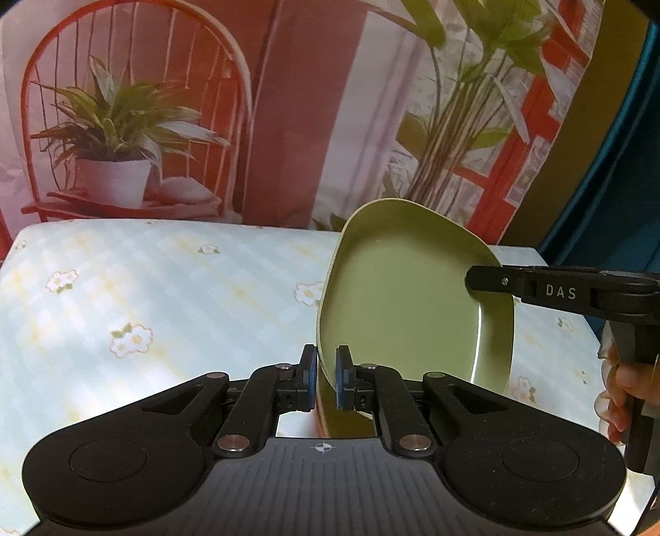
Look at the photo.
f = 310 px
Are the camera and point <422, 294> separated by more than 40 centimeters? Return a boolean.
false

